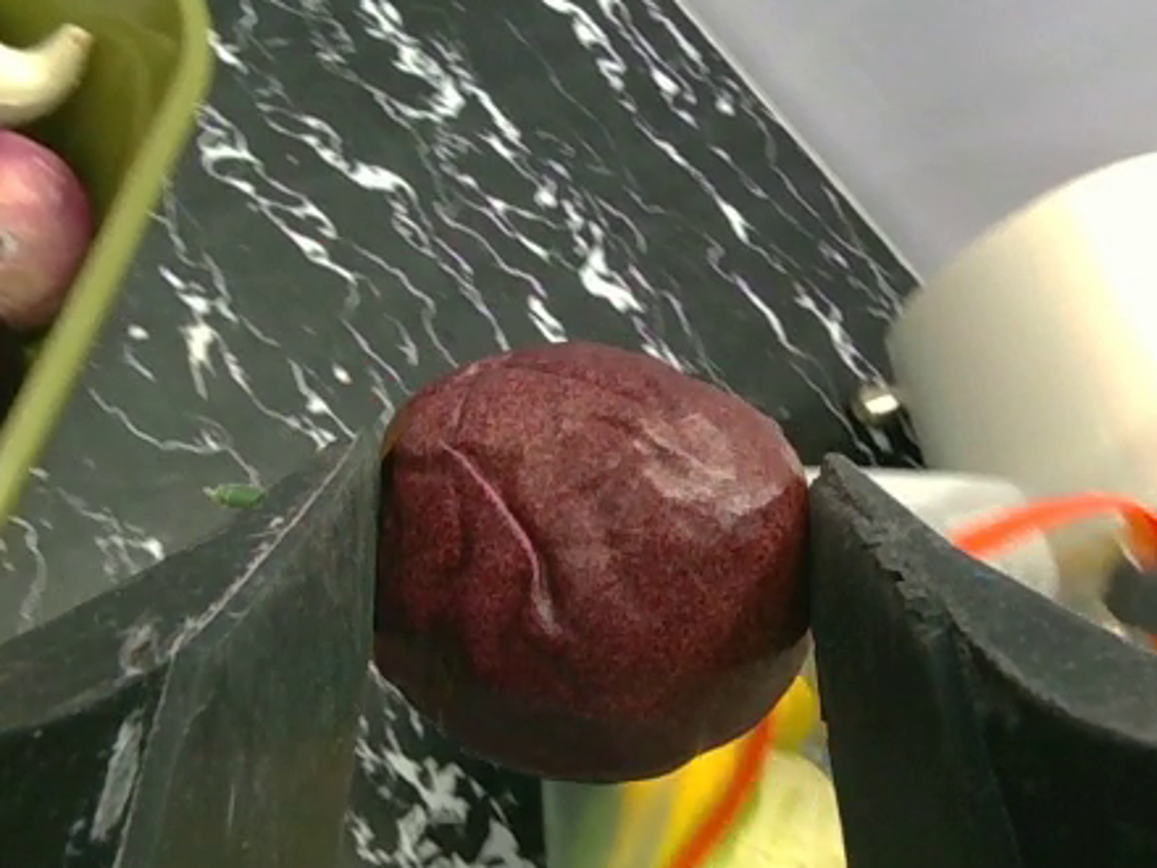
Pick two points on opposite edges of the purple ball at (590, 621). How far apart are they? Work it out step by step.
Real size ≈ 5.1 cm
Edge pixels: (590, 343), (590, 779)
Size in pixels = 779 − 343 = 436 px
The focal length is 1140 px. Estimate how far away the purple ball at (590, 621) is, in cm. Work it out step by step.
Depth = focal length × real size / size in pixels = 1140 × 5.1 / 436 = 13.3 cm
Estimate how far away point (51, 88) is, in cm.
41.5
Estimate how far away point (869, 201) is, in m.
0.812
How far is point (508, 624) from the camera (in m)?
0.125
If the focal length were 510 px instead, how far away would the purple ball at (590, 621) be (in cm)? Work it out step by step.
Depth = focal length × real size / size in pixels = 510 × 5.1 / 436 = 6.0 cm
